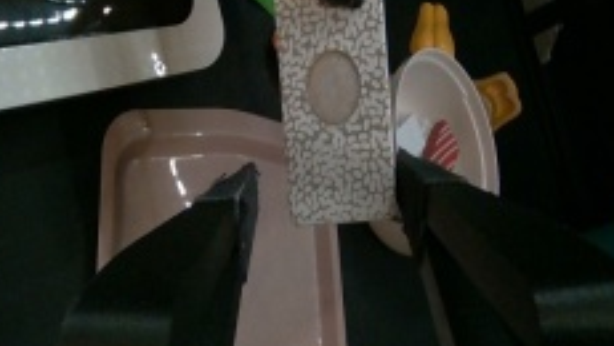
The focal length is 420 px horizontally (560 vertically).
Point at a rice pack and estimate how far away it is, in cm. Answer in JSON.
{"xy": [333, 89], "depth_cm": 13.2}
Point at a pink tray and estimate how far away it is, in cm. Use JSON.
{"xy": [283, 323], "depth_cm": 26.7}
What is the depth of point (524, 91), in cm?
48.6
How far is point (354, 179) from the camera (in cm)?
13.4
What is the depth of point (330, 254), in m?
0.281
